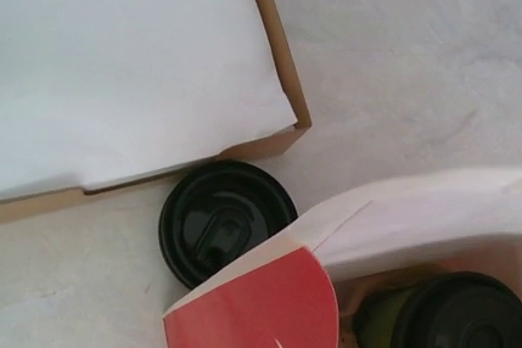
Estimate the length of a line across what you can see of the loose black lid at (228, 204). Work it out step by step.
Physical size: about 8.5 cm
Endpoints: (161, 250), (271, 176)
Size in pixels = sqrt((271 - 161)^2 + (250 - 176)^2) = 133 px
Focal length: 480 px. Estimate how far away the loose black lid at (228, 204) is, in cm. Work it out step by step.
Depth = focal length * physical size / size in pixels = 480 * 8.5 / 133 = 30.7 cm
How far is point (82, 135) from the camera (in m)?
0.271
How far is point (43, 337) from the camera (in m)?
0.284
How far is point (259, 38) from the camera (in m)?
0.319
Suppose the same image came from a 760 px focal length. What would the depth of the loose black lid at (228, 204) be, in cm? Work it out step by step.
Depth = focal length * physical size / size in pixels = 760 * 8.5 / 133 = 48.6 cm
